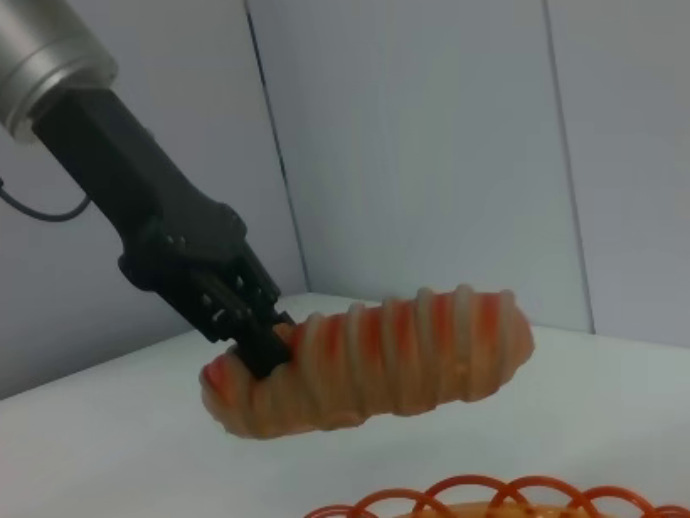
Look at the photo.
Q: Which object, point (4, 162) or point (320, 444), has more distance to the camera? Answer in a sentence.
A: Of point (4, 162) and point (320, 444), the more remote from the camera is point (4, 162).
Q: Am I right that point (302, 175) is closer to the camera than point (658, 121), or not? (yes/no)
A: No.
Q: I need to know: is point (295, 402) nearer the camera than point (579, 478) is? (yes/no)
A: Yes.
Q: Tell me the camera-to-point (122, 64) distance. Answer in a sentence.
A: Along the camera's viewing axis, point (122, 64) is 0.970m out.
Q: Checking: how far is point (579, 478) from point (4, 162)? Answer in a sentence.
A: Measured point to point, point (579, 478) and point (4, 162) are 0.626m apart.
